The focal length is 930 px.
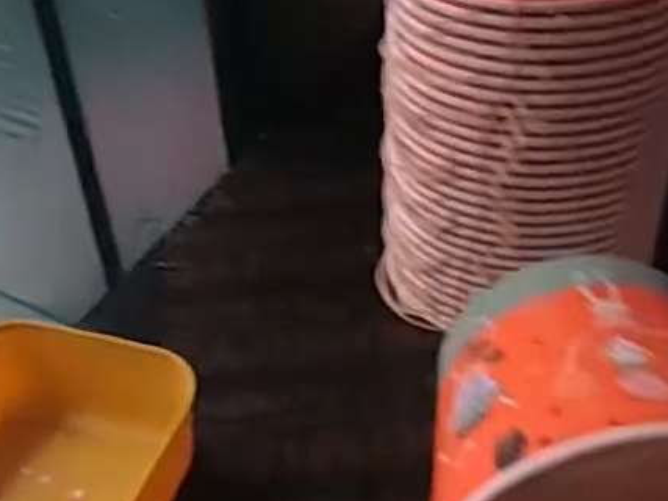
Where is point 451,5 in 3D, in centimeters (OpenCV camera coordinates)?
(5.6, -11.6, 44.5)

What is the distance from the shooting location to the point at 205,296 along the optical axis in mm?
608

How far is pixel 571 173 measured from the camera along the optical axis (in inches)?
19.25

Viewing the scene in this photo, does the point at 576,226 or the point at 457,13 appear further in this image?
the point at 576,226

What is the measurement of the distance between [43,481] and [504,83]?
0.318 meters

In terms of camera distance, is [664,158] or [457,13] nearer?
[457,13]

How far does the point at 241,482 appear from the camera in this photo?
0.490 m

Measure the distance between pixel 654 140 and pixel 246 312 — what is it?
267mm

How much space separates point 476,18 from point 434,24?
29mm

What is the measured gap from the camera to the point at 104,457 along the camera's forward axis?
0.515 metres

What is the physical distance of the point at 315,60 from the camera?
0.742 meters

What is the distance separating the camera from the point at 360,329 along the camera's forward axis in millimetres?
577

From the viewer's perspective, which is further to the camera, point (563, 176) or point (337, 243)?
point (337, 243)

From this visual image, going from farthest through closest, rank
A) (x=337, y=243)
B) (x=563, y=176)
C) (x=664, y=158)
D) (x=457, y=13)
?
(x=337, y=243) > (x=664, y=158) > (x=563, y=176) > (x=457, y=13)

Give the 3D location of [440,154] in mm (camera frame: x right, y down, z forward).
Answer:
(57, -51, 498)

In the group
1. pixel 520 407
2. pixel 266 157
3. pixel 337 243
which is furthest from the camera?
pixel 266 157

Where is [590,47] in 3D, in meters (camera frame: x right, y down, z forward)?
(0.124, -0.097, 0.452)

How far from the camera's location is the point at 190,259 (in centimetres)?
63.8

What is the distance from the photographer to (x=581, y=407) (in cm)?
32.5

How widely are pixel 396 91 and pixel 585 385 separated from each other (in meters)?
0.226

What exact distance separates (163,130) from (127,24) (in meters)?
0.121

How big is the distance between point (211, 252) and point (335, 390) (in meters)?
0.158

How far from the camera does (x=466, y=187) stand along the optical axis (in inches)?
19.60
